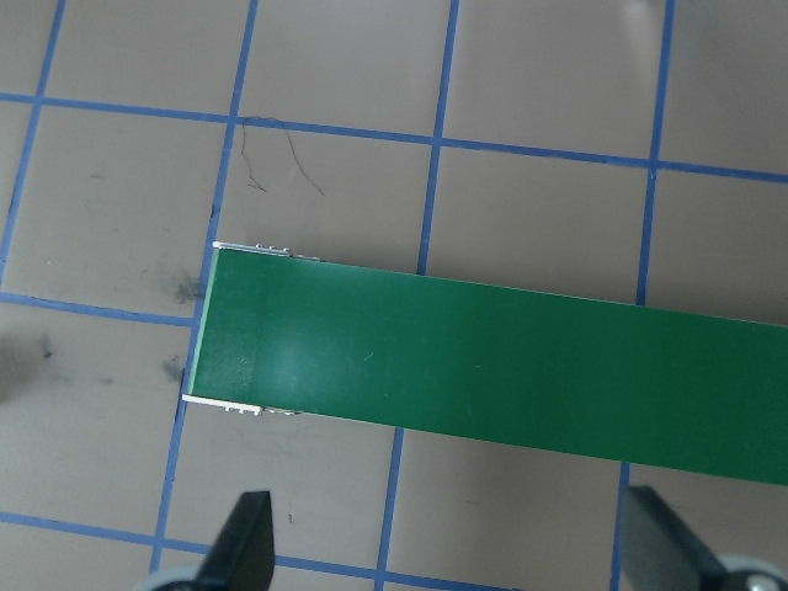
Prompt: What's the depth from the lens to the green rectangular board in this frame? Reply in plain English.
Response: The camera is separated from the green rectangular board by 54.7 cm.

